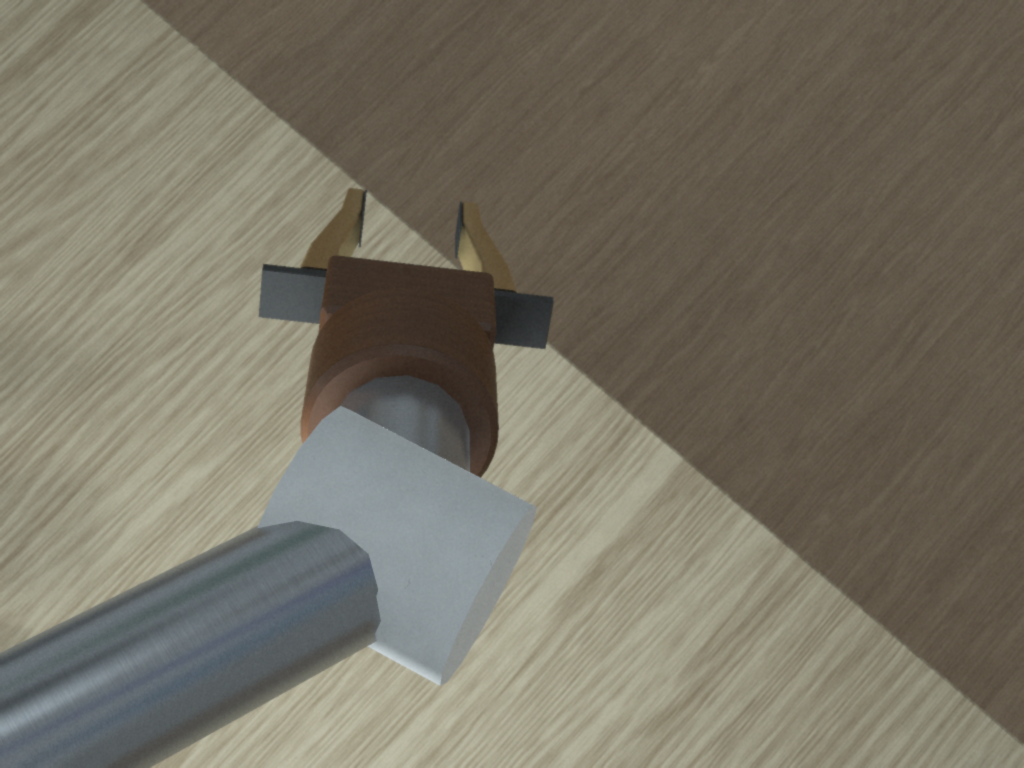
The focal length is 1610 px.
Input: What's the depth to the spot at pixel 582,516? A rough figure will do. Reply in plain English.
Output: 102 cm from the camera.
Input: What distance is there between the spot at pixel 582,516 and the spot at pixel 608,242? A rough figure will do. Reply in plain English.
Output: About 88 cm apart.
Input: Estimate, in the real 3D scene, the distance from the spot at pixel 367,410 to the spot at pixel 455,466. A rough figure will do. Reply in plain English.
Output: My estimate is 5 cm.
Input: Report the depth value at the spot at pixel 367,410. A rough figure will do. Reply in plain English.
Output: Approximately 58 cm.
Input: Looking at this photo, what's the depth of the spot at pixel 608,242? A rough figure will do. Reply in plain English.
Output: Around 186 cm.
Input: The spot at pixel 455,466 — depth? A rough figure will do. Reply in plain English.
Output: Roughly 54 cm from the viewpoint.
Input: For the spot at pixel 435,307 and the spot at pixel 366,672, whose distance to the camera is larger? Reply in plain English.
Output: The spot at pixel 366,672.
